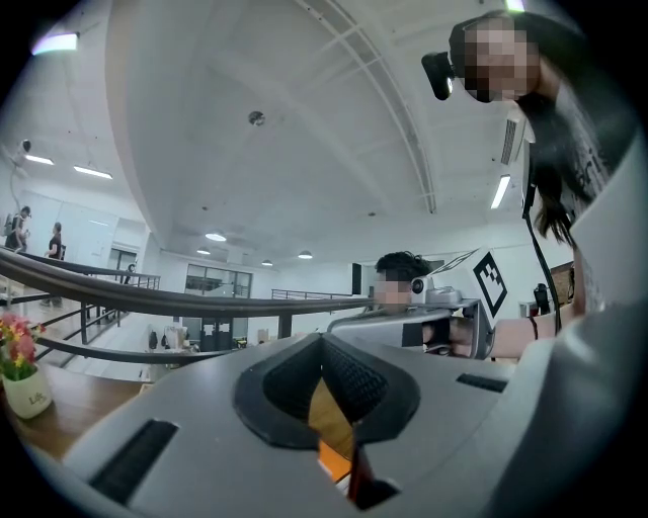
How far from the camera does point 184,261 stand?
16.509ft

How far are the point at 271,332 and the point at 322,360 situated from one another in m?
7.280

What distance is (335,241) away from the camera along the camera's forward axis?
5345 mm

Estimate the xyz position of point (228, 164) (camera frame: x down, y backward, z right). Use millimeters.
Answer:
(-1841, -2385, -1795)

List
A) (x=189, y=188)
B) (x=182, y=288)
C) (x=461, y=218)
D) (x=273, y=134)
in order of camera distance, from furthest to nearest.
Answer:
1. (x=182, y=288)
2. (x=461, y=218)
3. (x=189, y=188)
4. (x=273, y=134)

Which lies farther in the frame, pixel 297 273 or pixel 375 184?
pixel 297 273

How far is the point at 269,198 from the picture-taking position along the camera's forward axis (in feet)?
11.232

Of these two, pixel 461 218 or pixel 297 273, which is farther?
pixel 297 273

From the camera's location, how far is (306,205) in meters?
3.756

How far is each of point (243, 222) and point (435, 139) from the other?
4962mm

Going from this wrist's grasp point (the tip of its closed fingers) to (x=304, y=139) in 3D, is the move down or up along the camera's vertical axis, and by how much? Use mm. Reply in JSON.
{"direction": "up", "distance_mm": 2050}

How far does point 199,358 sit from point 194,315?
0.174m

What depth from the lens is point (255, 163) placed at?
247.9cm

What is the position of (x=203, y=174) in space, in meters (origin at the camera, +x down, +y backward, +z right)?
(-1.782, -2.457, -2.470)

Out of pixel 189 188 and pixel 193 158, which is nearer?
pixel 193 158

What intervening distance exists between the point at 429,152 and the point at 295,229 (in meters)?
4.000

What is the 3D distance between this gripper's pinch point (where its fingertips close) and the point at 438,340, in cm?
10.2

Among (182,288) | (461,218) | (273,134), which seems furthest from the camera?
(182,288)

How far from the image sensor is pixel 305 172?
2789 mm

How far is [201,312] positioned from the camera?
0.437 m

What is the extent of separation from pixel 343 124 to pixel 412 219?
344.3cm

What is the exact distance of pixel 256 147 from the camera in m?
2.166

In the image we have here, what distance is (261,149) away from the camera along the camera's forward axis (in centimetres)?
222.0

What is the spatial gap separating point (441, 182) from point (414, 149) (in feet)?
4.563

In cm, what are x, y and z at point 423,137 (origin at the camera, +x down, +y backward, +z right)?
(-199.1, -179.5, 164.5)

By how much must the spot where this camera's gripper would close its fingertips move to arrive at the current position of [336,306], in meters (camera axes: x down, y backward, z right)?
(0.260, -0.898, 0.092)

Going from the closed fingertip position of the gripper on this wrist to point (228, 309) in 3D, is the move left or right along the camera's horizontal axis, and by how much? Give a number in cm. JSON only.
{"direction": "left", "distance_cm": 35.8}
